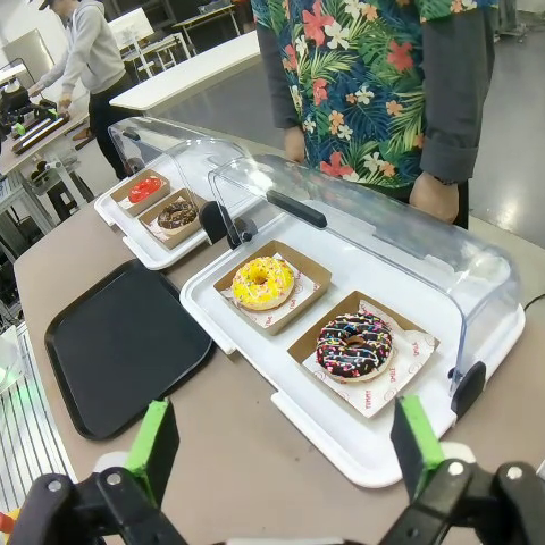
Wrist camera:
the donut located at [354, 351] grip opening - 9.0 centimeters
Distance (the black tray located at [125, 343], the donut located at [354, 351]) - 38.9 centimeters
